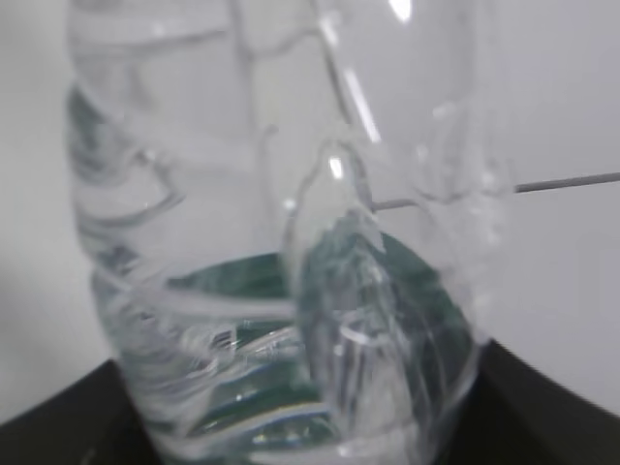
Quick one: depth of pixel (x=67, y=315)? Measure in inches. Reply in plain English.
The z-distance from the camera to pixel (x=67, y=315) is 9.4 inches.
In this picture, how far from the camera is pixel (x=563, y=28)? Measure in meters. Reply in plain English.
Relative to the camera, pixel (x=563, y=28) sits at a depth of 0.288 meters.
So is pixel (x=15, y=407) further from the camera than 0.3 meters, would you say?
no
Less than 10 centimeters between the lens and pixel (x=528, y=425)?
yes
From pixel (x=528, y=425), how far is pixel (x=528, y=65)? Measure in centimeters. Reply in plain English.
Going straight from pixel (x=528, y=425) to pixel (x=528, y=65) covers 28.2 centimeters.
